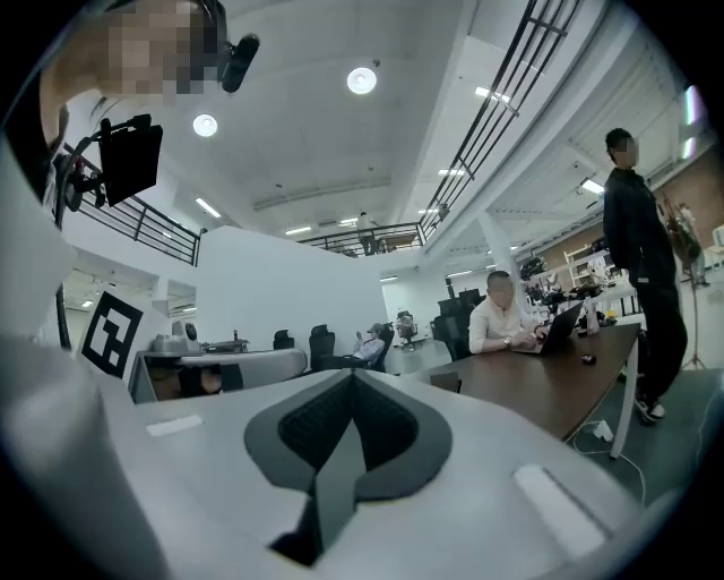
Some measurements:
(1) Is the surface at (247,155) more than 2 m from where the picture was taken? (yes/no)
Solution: yes
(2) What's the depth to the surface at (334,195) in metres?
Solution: approximately 5.96 m
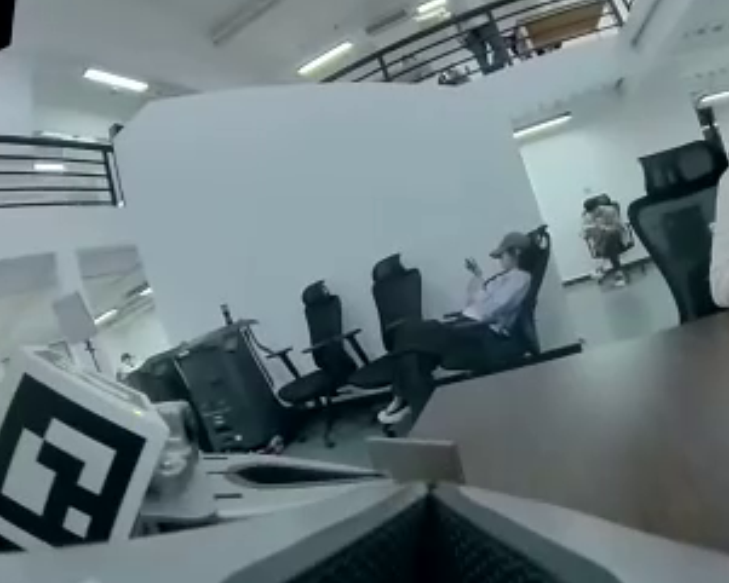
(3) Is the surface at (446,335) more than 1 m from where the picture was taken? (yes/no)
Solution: yes
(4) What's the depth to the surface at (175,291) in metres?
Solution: approximately 3.65 m
